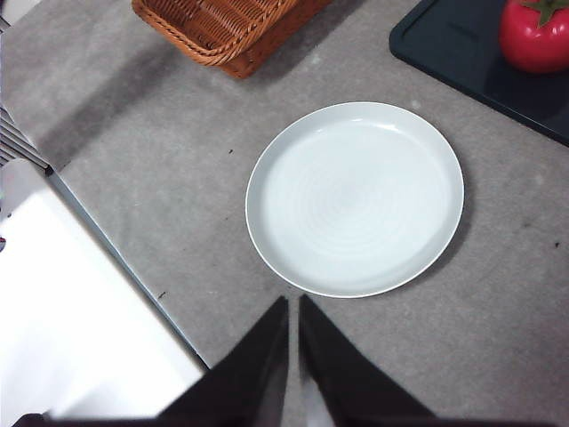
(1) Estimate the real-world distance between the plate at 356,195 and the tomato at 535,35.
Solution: 0.188 m
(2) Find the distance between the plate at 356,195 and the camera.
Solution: 0.356 m
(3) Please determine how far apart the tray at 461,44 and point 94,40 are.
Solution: 0.475 m
